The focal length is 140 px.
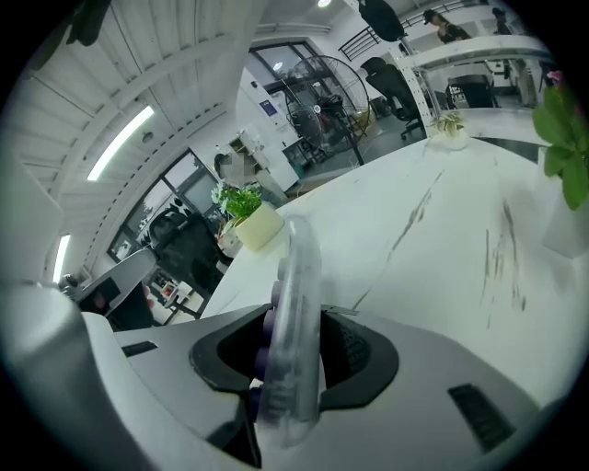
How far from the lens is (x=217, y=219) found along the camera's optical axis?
125.74 inches

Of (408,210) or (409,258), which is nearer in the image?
(409,258)

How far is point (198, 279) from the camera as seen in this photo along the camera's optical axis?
0.773 meters

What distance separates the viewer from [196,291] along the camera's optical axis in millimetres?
758

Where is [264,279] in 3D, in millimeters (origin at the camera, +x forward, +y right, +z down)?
(243, -56, 76)

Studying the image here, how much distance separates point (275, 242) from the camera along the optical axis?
324 millimetres

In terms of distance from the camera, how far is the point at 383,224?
166 millimetres

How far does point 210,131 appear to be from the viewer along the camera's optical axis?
238.0 centimetres

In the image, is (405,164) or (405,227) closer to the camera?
(405,227)

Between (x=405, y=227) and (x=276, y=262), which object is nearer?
(x=405, y=227)

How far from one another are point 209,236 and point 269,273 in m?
0.955

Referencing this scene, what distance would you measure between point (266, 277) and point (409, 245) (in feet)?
0.728

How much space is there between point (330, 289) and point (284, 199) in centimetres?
313.3

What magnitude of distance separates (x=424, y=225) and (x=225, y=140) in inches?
146.42

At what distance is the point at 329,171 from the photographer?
7.396ft

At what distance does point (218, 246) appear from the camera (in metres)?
1.032

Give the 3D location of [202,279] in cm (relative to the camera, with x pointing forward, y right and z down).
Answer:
(80.3, -61.6, 27.9)
